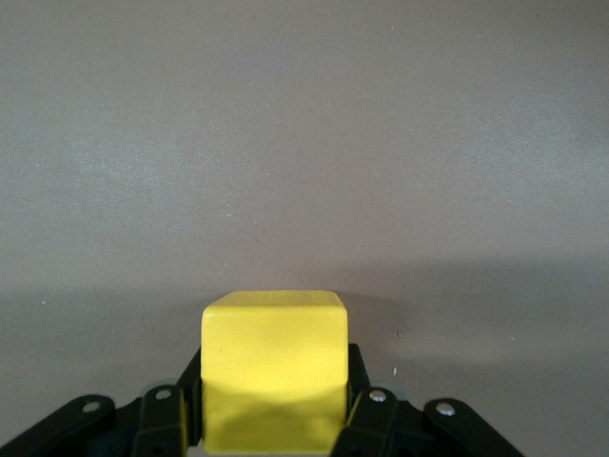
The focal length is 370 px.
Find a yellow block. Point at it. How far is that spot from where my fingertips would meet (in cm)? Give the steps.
Where the fingertips would meet: pixel (282, 364), depth ≈ 16.4 cm
Yellow block: pixel (276, 356), depth ≈ 11.7 cm
Forward = object depth - fingertip depth = 11.7 - 16.4 = -4.7 cm
Right of the fingertips ≈ 0.1 cm
Down from the fingertips ≈ -2.0 cm
Total distance = √(forward² + right² + down²) = √((-4.7)² + 0.1² + (-2.0)²) = 5.1 cm
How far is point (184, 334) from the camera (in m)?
0.173
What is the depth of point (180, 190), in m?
0.171
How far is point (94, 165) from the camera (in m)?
0.174
